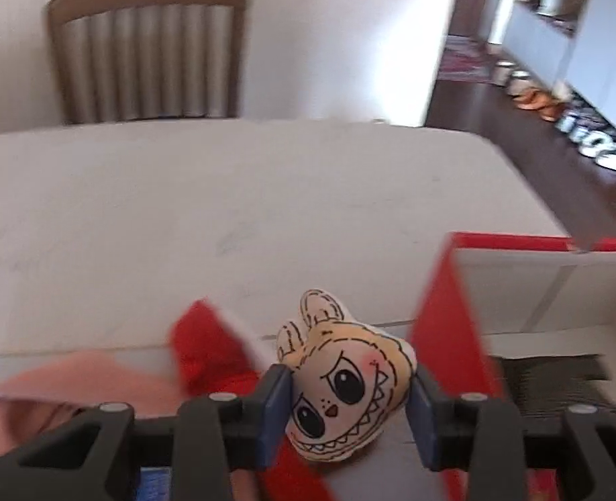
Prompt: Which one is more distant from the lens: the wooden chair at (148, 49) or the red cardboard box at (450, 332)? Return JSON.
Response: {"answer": "wooden chair"}

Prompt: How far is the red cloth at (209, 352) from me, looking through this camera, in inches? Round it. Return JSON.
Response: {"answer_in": 12}

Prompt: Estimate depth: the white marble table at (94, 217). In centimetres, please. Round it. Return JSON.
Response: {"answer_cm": 42}

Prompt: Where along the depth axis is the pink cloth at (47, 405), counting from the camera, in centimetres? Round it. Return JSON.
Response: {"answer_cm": 26}

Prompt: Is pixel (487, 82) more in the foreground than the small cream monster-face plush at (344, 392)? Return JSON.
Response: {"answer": false}

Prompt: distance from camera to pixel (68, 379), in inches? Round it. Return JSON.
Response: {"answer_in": 10}

